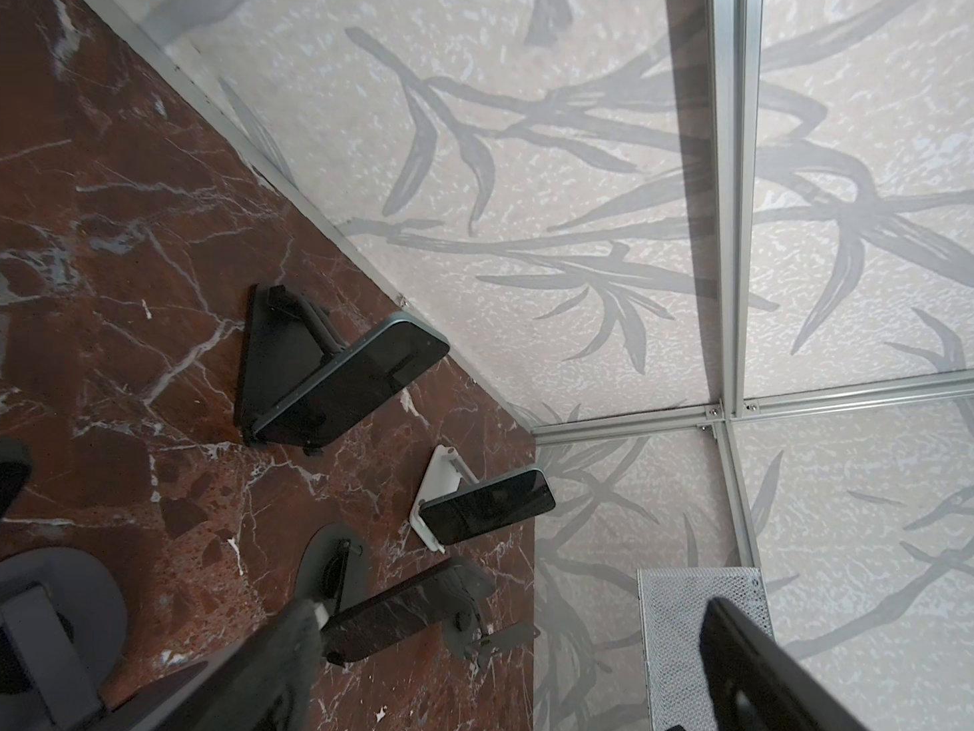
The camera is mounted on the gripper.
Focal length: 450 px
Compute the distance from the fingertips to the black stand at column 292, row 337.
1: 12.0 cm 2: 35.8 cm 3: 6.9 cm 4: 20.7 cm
2

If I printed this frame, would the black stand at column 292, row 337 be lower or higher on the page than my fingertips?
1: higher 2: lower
1

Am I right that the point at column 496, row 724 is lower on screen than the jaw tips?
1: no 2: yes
2

